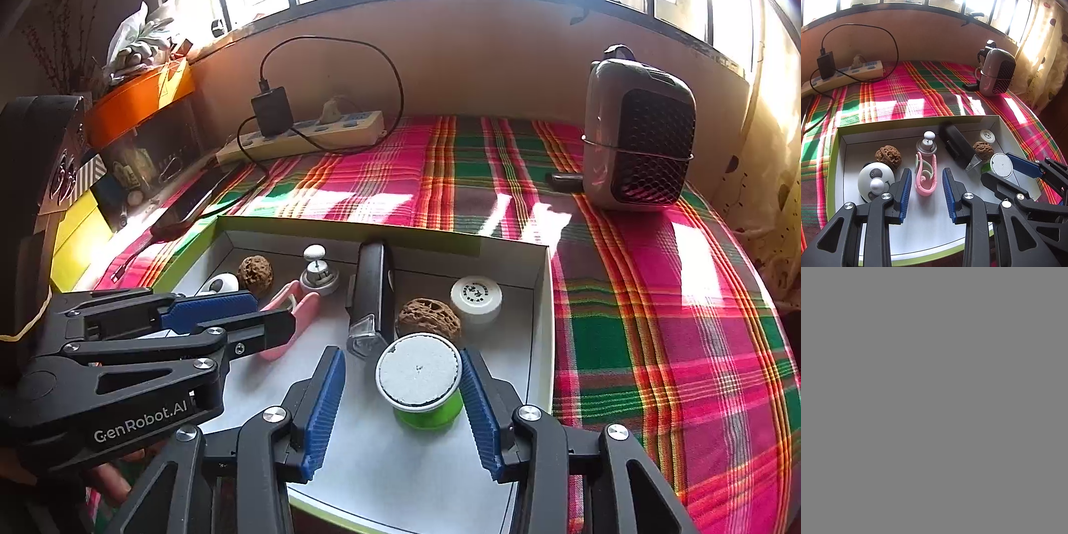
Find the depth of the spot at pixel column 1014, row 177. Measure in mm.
161 millimeters.

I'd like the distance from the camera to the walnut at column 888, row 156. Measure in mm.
122 millimeters.

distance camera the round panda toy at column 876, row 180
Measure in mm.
102 millimeters.

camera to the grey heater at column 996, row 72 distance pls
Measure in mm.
241 millimeters.

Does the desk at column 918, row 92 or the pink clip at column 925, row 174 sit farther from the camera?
The desk.

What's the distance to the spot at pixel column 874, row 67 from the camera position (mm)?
257 millimeters.

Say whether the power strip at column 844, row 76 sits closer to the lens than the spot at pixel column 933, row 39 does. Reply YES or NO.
YES.

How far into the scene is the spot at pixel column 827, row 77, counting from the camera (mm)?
214 millimeters.

